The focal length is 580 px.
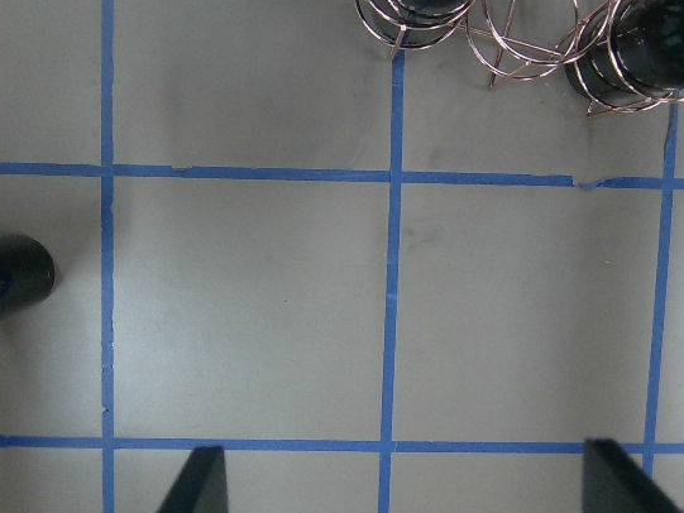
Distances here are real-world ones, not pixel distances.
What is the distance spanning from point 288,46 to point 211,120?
9.0 centimetres

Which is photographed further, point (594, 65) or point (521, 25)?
point (521, 25)

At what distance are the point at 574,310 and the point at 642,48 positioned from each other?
0.240 m

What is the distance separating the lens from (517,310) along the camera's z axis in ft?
1.667

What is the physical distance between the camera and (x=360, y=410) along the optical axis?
0.520 meters

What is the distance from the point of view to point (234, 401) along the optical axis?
52.0 centimetres

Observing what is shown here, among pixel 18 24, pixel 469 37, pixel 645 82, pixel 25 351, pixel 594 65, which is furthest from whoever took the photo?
pixel 25 351

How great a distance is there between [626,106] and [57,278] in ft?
1.547

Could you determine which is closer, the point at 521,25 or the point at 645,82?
the point at 645,82

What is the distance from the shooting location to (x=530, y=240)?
19.71 inches

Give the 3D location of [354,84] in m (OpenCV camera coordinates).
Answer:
(0.011, -0.145, 0.485)

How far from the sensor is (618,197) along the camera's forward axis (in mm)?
495

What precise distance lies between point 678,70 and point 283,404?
1.288ft

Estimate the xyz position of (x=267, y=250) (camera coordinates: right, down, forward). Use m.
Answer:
(-0.064, -0.005, 0.503)

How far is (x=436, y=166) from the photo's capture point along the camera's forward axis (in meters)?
0.493

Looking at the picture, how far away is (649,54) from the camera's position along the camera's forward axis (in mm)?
340

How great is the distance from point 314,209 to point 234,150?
0.083m

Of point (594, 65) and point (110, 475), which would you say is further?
point (110, 475)

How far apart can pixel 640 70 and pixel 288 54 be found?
26.9cm

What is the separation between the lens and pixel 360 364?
0.515 m

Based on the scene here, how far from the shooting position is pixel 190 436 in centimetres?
52.4

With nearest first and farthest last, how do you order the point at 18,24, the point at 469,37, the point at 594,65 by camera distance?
the point at 594,65 < the point at 469,37 < the point at 18,24

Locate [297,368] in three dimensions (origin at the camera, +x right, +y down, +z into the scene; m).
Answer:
(-0.038, 0.098, 0.516)
